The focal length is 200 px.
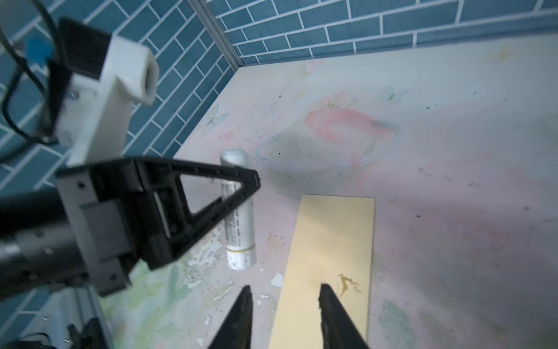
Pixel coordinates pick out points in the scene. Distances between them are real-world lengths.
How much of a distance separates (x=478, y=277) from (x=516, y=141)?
0.165 metres

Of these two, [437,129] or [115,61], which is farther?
[437,129]

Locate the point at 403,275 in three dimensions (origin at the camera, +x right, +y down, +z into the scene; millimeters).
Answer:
(135, 98, 222)

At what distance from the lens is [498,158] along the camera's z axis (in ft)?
0.774

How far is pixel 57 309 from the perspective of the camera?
0.479 meters

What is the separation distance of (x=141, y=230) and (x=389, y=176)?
0.290 m

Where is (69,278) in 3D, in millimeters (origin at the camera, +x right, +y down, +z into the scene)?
(-129, 53, 118)

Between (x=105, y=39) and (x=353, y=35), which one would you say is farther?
(x=353, y=35)

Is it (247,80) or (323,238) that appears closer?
(323,238)

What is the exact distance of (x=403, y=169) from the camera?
0.278m

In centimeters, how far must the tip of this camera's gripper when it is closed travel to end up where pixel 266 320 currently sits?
20.8

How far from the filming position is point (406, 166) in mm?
278

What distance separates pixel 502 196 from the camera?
0.712 ft

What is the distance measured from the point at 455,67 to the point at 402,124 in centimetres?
12.7

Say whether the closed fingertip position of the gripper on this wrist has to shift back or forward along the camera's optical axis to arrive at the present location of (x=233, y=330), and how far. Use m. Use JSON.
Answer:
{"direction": "back", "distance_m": 0.027}

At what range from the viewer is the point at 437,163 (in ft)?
0.862

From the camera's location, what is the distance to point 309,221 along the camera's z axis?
301 mm

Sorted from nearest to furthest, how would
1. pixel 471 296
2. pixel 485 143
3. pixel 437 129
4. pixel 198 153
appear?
pixel 471 296
pixel 485 143
pixel 437 129
pixel 198 153

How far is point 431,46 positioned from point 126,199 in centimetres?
51.6

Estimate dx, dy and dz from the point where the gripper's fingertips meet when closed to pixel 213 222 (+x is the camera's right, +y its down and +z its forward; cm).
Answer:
(-5.0, -2.3, 4.7)

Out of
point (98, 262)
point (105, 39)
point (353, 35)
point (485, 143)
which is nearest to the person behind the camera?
point (98, 262)

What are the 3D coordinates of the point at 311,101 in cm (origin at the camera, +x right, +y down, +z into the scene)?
(6.1, -16.8, 43.4)

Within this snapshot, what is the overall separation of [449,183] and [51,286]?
373 mm

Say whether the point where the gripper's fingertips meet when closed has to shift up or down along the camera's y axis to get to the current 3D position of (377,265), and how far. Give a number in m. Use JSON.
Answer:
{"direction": "down", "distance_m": 0.043}

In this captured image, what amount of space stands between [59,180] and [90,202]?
1.4cm

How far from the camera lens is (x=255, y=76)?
604mm

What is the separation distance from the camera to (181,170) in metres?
0.128
